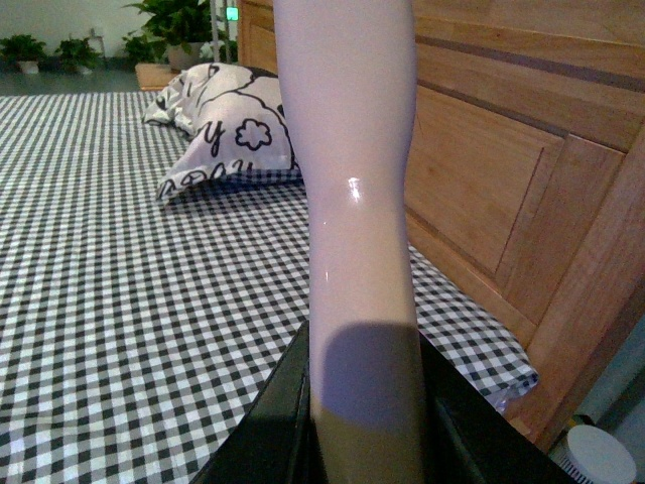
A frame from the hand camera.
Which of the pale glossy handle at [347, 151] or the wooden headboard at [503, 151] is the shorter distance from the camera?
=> the pale glossy handle
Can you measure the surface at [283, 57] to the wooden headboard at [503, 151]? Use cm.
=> 46.2cm
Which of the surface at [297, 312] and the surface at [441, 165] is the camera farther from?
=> the surface at [441, 165]
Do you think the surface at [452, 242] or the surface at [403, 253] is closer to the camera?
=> the surface at [403, 253]
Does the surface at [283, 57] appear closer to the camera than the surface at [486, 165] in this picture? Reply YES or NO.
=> YES
